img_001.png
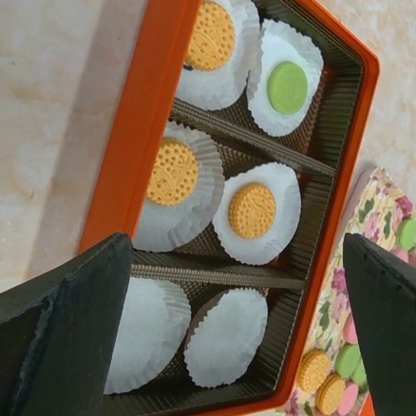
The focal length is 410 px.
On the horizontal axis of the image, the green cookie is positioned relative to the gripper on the right.
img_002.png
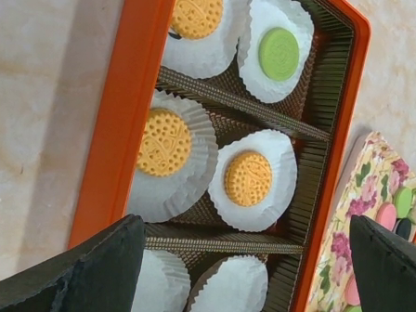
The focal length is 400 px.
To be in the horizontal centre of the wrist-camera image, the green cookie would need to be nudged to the left.
